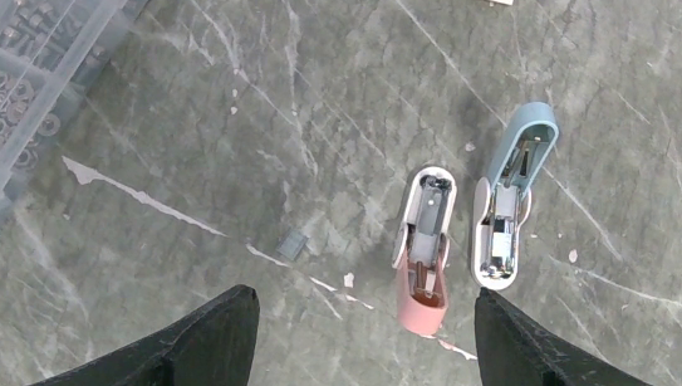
### does point (25, 126) sit closer to the lens than point (255, 43) does
yes

### From where this photo was taken, how far away is point (402, 370)?
It's 0.31 m away.

### I need to know if point (224, 55) is closer than 0.63 m to the camera.
yes

### Range to point (275, 135)?
Around 0.33 m.

### Camera-to-point (319, 240) range?
Roughly 0.32 m.

### Could you check if point (168, 82) is closer to the camera than 0.18 m?
no

